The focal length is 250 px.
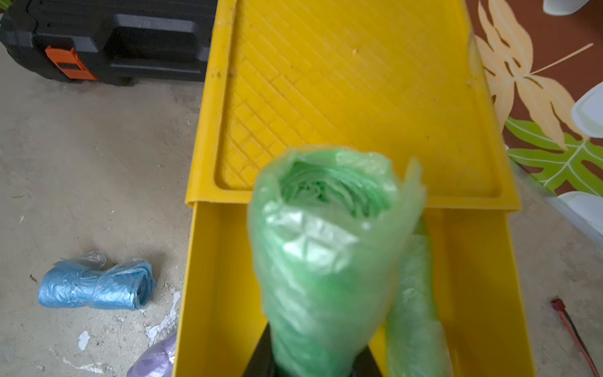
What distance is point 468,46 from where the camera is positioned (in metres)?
0.17

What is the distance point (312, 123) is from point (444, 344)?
0.15 meters

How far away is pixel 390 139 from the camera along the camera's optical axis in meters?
0.15

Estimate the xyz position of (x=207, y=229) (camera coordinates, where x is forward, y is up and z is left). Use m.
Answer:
(0.150, -0.022, 0.055)

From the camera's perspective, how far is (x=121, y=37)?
33.9 centimetres

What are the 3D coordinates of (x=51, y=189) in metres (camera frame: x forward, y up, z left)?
(0.336, 0.000, 0.327)

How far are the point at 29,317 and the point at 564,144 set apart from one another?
2.422 ft

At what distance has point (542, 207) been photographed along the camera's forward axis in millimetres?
394

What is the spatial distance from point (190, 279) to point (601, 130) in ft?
1.69

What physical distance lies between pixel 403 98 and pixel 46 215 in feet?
1.42

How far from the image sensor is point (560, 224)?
38.9 centimetres

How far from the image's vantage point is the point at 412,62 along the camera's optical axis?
164 mm

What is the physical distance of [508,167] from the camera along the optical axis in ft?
0.47

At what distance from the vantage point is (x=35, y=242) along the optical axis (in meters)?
0.32

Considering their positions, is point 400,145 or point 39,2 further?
point 39,2

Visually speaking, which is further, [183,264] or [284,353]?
[183,264]

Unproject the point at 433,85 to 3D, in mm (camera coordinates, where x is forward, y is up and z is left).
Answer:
(161, 65, -89)

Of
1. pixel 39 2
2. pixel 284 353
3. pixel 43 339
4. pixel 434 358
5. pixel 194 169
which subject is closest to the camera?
pixel 284 353

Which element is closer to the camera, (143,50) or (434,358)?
(434,358)

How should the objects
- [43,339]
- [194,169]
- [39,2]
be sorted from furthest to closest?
[39,2]
[43,339]
[194,169]

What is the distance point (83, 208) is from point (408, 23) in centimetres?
41.7

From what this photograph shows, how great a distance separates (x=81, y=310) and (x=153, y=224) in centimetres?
11.2

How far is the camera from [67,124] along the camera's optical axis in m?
0.36
